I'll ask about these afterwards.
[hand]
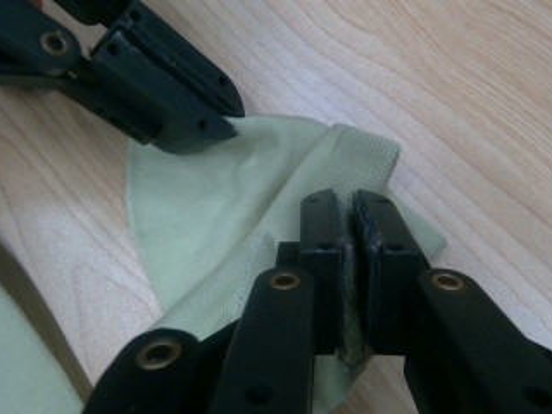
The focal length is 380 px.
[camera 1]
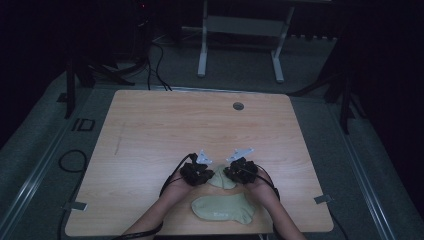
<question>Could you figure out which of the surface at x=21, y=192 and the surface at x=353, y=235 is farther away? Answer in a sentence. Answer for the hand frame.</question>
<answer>Comparing the surface at x=353, y=235 and the surface at x=21, y=192, the more distant object is the surface at x=21, y=192.</answer>
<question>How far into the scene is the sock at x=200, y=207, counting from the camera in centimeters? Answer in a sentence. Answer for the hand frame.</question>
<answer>From the lens, the sock at x=200, y=207 is about 10.8 cm away.</answer>
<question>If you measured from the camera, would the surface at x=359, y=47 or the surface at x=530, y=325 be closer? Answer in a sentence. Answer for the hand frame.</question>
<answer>Comparing the surface at x=359, y=47 and the surface at x=530, y=325, the smaller distance from the camera belongs to the surface at x=530, y=325.</answer>
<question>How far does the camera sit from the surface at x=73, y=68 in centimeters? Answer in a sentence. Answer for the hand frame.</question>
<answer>Measured from the camera, the surface at x=73, y=68 is 8.7 cm away.</answer>
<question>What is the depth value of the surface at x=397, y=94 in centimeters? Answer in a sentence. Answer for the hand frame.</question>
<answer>The surface at x=397, y=94 sits 13.2 cm from the camera.</answer>
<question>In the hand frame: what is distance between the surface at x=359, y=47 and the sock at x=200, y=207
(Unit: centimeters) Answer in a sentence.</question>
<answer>The vector from the surface at x=359, y=47 to the sock at x=200, y=207 has a length of 8.6 cm.</answer>
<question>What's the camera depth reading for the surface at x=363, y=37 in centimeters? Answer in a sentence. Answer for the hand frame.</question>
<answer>The camera is separated from the surface at x=363, y=37 by 14.0 cm.</answer>
